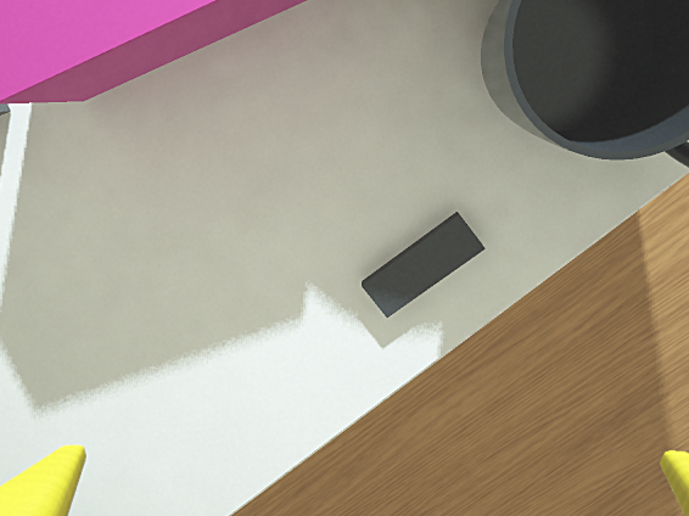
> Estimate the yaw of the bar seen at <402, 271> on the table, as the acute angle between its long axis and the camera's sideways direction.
~38 deg
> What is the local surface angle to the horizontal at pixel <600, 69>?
~0 deg
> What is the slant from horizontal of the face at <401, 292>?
~0 deg
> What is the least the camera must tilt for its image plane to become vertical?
~75 deg
